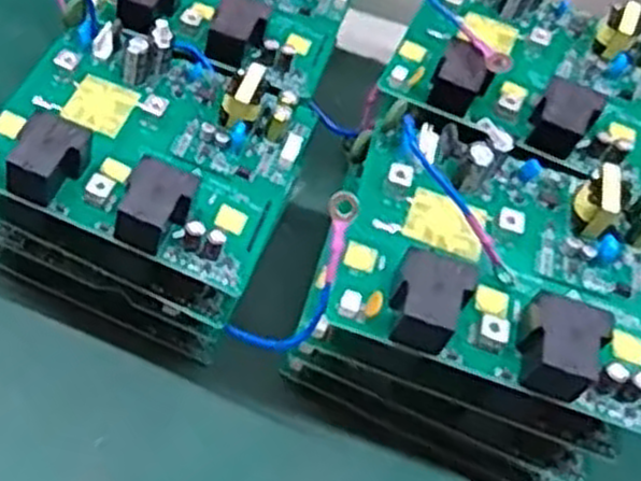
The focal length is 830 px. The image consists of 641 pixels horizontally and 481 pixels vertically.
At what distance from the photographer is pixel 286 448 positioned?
384mm

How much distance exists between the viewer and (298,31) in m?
0.440

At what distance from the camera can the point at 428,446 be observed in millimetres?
390

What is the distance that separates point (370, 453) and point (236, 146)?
0.488 ft

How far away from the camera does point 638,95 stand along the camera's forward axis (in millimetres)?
464

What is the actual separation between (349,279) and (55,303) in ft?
0.475

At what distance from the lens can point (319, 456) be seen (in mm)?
386

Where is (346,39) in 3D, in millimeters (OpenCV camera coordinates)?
(14, -134, 558)

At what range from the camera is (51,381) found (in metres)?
0.369

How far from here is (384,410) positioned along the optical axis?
385mm

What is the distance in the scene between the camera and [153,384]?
0.381m

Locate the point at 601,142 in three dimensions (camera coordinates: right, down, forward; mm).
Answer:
(126, -48, 425)

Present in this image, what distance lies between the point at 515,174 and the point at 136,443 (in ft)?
0.680

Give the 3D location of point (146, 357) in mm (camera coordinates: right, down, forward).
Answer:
(-83, 55, 389)

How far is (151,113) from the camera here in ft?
1.214

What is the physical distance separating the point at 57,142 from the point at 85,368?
0.111 meters
